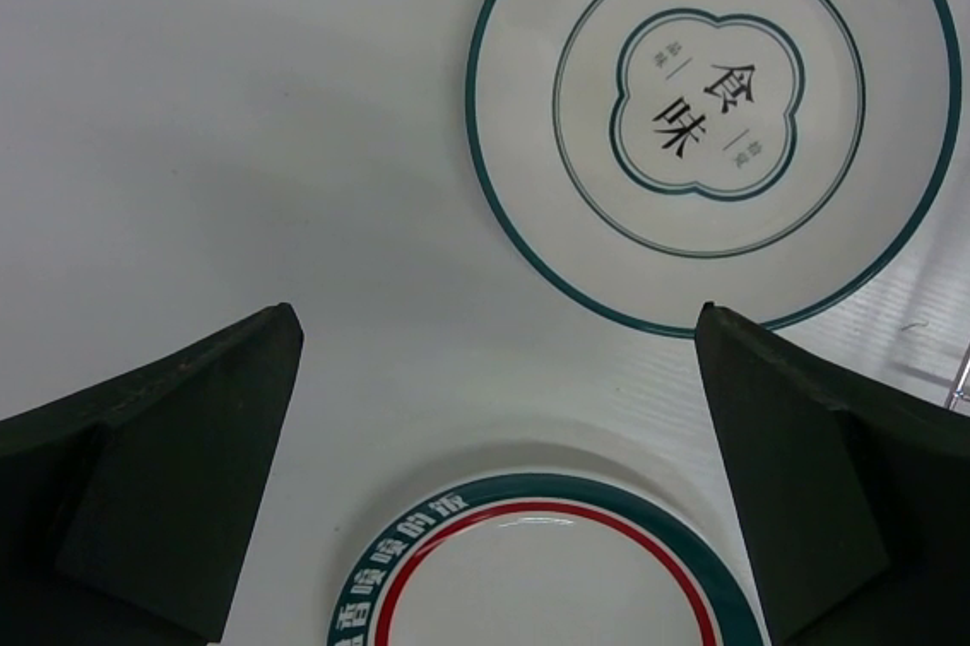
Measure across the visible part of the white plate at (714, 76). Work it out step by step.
True size ≈ 20.3 cm
Edge pixels: (467, 91), (958, 91)
Size in pixels = 958 - 467 = 491 px
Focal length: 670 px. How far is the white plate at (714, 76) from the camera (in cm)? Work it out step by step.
Depth = focal length * true size / size in pixels = 670 * 20.3 / 491 = 27.7 cm
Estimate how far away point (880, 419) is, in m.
0.08
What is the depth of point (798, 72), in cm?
28.6
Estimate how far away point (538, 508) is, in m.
0.30
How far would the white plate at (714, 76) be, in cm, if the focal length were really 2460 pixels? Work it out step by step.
Depth = focal length * true size / size in pixels = 2460 * 20.3 / 491 = 101.7 cm
